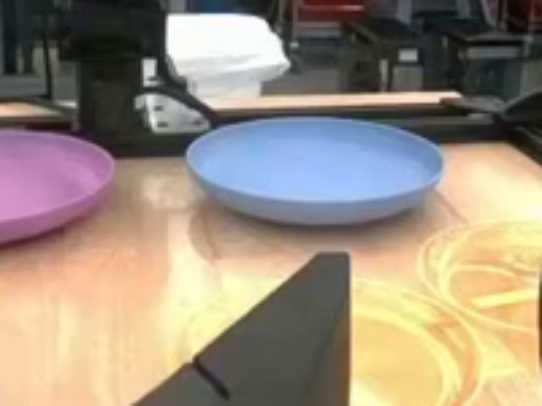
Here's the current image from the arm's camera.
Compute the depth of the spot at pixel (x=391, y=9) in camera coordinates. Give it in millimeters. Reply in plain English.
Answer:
From the viewpoint of this photo, the spot at pixel (x=391, y=9) is 3074 millimetres away.
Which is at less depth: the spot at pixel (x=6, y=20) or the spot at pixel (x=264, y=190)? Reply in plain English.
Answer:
In this photo, of the spot at pixel (x=6, y=20) and the spot at pixel (x=264, y=190), the one closer to the camera is the spot at pixel (x=264, y=190).
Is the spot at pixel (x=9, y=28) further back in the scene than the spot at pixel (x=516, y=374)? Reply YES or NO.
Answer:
YES
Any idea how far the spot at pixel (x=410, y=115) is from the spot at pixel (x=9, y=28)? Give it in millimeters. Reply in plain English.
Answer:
Between the spot at pixel (x=410, y=115) and the spot at pixel (x=9, y=28), the distance is 2000 millimetres.
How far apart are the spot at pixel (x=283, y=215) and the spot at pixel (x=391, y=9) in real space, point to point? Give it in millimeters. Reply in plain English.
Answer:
A straight line from the spot at pixel (x=283, y=215) to the spot at pixel (x=391, y=9) would be 2640 millimetres long.
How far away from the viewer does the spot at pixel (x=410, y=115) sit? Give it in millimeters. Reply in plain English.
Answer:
The camera sees the spot at pixel (x=410, y=115) at a depth of 791 millimetres.
